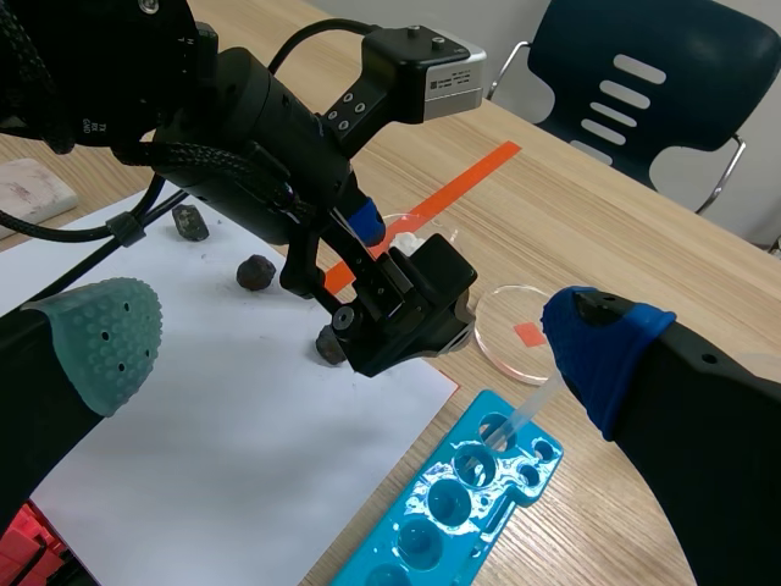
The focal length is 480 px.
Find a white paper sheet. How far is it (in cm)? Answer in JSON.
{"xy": [226, 476], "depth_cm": 27.0}
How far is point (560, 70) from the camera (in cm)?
104.1
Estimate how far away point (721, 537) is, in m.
0.070
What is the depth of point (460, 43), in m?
0.207
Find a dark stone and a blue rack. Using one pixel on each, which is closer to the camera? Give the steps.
Dark stone: at (256, 274), depth ~ 34.4 cm
Blue rack: at (435, 536), depth ~ 25.6 cm
Depths: 25.6 < 34.4
Answer: blue rack
